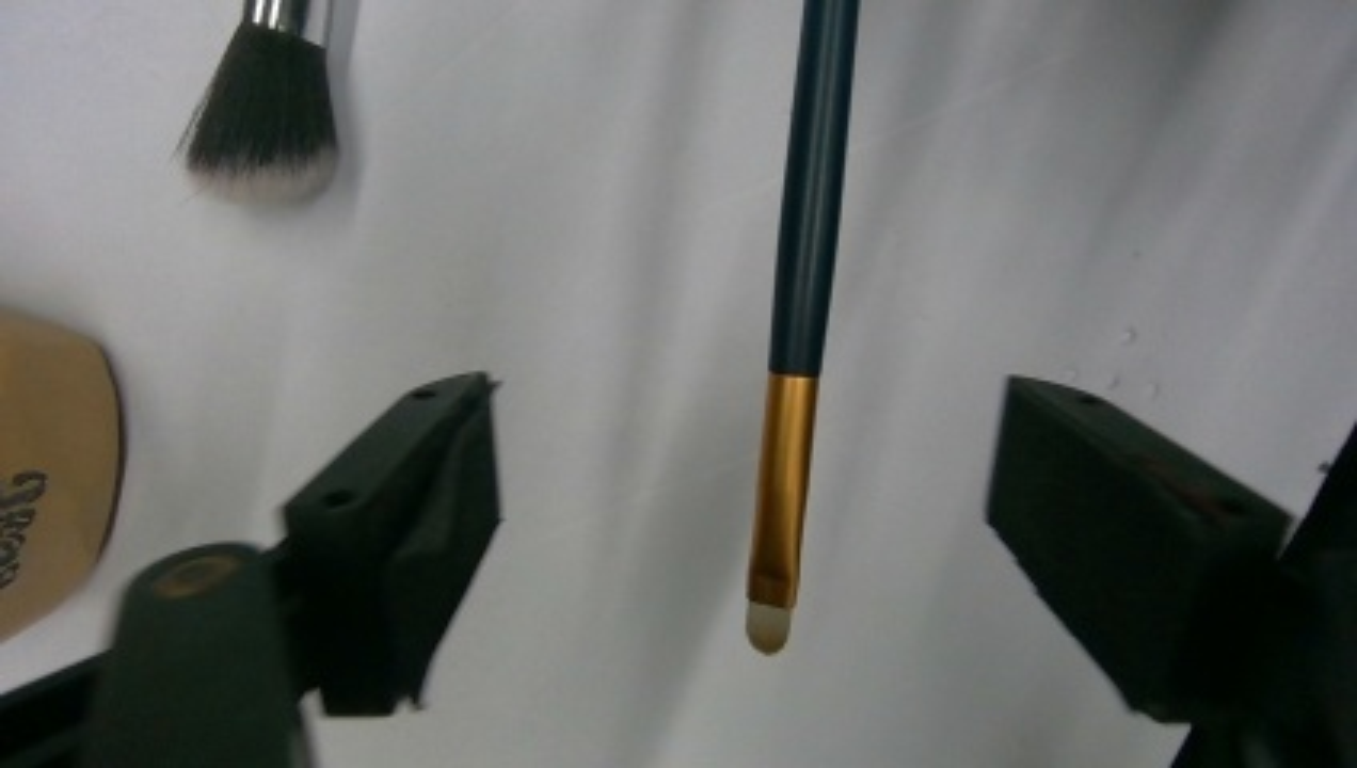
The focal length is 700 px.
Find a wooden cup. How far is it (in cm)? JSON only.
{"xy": [46, 465], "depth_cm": 14.4}
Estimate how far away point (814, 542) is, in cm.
16.8
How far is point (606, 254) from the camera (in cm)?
15.6
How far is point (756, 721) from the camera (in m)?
0.18
